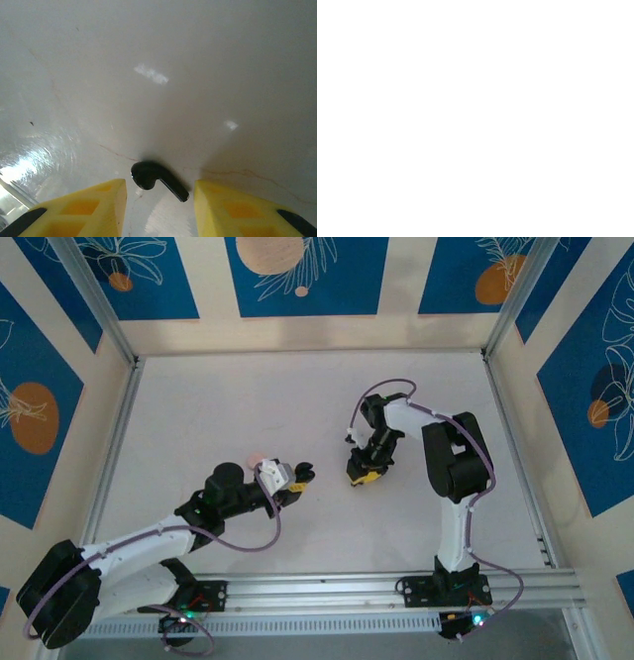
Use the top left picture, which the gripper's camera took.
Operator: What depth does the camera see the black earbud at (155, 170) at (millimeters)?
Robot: approx. 98 mm
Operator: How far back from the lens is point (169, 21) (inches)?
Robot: approx. 2.4 in
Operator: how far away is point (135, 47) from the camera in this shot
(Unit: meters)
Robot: approx. 0.072 m
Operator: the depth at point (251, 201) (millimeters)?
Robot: approx. 69 mm
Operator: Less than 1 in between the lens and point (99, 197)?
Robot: no
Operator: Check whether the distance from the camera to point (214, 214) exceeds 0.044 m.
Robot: yes
